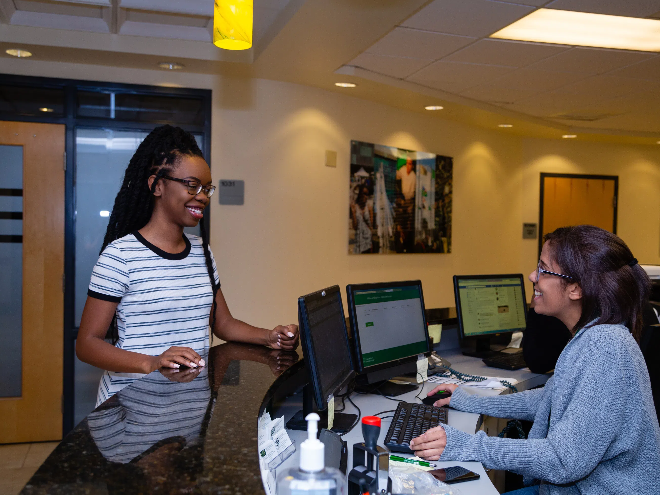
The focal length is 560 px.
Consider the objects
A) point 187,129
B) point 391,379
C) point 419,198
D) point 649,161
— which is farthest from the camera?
point 649,161

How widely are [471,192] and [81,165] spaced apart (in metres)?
3.87

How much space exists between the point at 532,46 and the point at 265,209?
2.21 metres

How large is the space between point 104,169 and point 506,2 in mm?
2909

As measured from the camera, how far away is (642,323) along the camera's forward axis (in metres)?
1.59

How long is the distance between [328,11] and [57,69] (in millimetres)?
2164

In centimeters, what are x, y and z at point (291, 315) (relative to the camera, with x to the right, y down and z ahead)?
(-31, 55, 455)

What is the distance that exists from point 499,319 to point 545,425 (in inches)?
62.8

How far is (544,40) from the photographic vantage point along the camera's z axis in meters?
3.45

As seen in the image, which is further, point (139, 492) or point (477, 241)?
point (477, 241)

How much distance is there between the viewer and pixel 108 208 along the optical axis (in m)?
4.11

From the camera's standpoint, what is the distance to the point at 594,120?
575cm

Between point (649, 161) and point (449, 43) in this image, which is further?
point (649, 161)

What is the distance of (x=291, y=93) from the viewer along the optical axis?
175 inches

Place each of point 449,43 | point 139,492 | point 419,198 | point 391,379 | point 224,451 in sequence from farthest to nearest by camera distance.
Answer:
point 419,198 → point 449,43 → point 391,379 → point 224,451 → point 139,492

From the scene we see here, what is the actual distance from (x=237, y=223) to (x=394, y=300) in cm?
223

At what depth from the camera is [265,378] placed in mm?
1567

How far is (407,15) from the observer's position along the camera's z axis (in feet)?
9.83

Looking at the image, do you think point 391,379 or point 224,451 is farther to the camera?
point 391,379

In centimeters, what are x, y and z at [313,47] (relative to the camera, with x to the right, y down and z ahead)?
(-10, -126, 354)

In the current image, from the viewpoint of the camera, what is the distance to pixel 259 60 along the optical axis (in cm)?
385

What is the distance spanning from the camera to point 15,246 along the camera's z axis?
13.0ft

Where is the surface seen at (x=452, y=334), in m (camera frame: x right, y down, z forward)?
(0.72, 0.51, 3.25)
